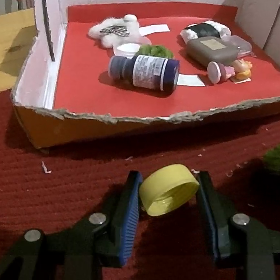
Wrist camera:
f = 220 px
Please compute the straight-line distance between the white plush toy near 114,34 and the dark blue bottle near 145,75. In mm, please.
93 millimetres.

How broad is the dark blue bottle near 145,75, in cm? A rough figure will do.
3 centimetres.

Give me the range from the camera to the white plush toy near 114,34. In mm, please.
226 millimetres.

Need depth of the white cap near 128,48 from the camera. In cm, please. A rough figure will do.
22 centimetres.

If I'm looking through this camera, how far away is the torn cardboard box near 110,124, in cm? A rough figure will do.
11 centimetres.

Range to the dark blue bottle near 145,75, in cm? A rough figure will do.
17 centimetres.

